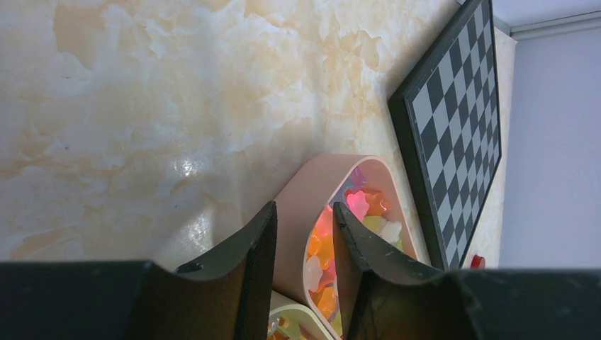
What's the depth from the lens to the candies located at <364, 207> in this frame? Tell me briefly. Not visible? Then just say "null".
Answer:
Roughly 210mm.
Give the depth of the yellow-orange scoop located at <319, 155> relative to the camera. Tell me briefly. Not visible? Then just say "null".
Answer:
null
